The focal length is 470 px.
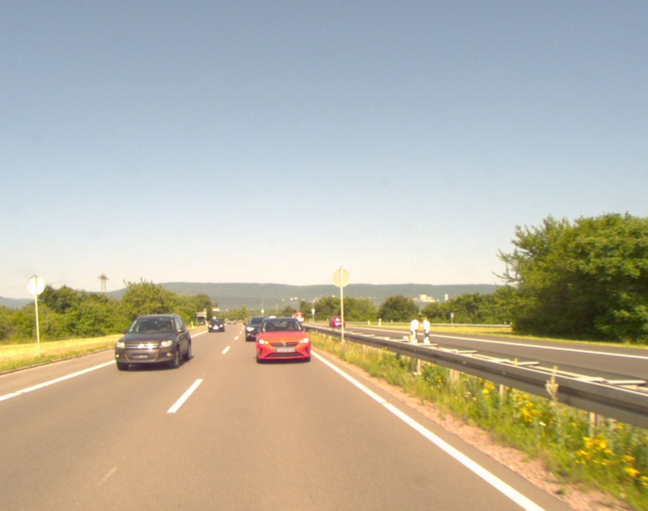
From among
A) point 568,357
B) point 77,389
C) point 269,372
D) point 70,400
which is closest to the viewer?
point 70,400

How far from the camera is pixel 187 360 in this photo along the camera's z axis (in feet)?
51.2

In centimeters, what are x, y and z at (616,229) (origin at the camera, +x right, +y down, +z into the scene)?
(1609, -120, 2951)

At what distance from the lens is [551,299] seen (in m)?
33.8

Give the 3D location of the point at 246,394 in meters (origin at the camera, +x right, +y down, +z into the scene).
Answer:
(-1.67, 2.90, 9.35)

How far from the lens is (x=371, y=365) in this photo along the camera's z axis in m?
12.7

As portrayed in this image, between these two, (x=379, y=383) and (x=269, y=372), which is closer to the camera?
(x=379, y=383)

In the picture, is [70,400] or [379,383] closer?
[70,400]

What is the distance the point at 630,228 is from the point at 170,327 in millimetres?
24628

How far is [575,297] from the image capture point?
104 feet

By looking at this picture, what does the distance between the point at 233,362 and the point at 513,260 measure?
126 feet

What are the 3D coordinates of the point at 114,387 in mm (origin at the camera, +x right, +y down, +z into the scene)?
(-5100, 3160, 10374)

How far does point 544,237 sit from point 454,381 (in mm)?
41991

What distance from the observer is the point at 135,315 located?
67.1 meters

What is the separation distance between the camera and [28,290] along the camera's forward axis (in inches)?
662

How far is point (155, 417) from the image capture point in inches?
284

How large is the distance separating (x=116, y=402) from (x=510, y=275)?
44.6 metres

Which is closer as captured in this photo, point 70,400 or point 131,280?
point 70,400

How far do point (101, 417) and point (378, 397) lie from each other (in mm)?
5118

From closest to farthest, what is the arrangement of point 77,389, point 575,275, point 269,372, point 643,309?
point 77,389 → point 269,372 → point 643,309 → point 575,275

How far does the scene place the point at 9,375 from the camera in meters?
12.8

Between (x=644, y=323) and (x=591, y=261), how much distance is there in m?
4.01

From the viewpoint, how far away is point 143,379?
11781 millimetres
